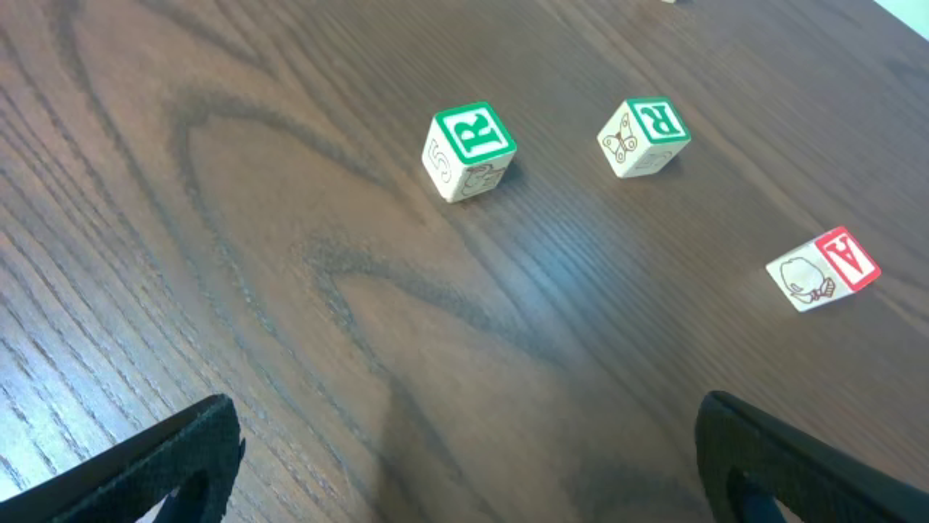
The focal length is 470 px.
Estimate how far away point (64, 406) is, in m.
0.152
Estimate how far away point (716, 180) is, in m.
0.278
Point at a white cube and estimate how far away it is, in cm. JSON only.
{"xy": [828, 269], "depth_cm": 23.0}
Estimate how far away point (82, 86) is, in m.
0.202
